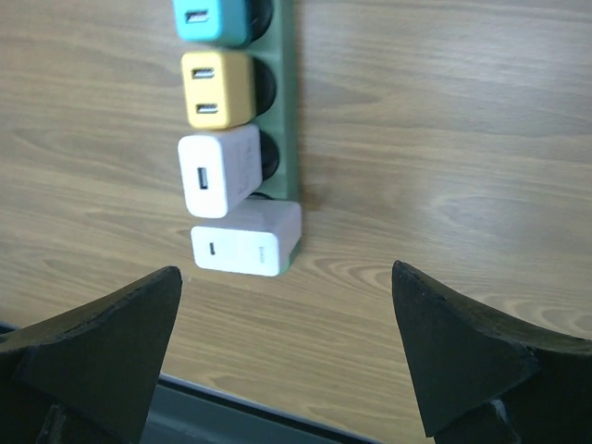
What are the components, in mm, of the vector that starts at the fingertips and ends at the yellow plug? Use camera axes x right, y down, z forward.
(-36, -94, 41)
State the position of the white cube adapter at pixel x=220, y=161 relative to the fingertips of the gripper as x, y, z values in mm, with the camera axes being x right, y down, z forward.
(-36, -53, 45)
